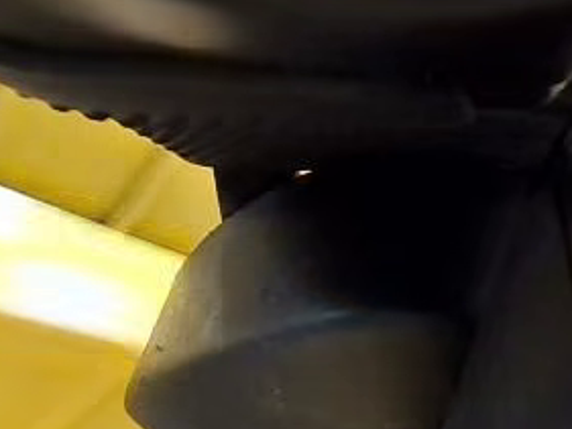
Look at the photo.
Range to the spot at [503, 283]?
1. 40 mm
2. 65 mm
2
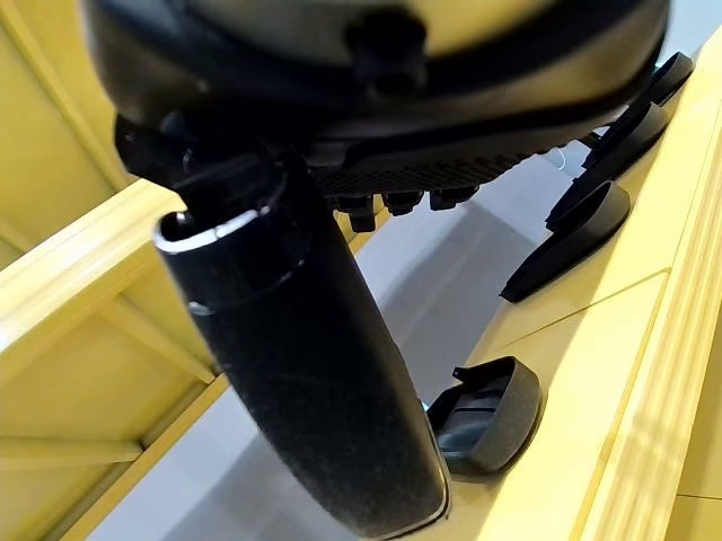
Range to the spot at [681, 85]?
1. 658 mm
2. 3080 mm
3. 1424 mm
1
